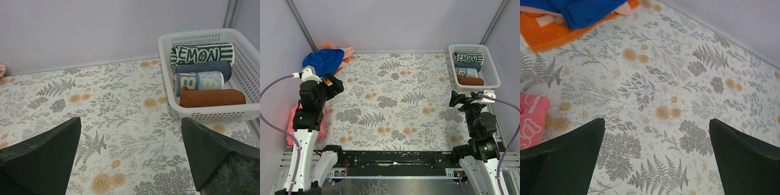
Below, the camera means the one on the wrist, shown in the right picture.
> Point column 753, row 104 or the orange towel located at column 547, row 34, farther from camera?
The farther one is point column 753, row 104.
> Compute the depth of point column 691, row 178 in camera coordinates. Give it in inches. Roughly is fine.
Estimated at 17 inches.
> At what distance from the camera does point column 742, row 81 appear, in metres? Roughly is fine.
Somewhere near 0.62 metres.
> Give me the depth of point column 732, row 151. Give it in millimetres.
Approximately 100 millimetres.
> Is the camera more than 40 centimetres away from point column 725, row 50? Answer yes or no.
yes
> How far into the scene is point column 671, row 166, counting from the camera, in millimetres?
Approximately 434 millimetres.
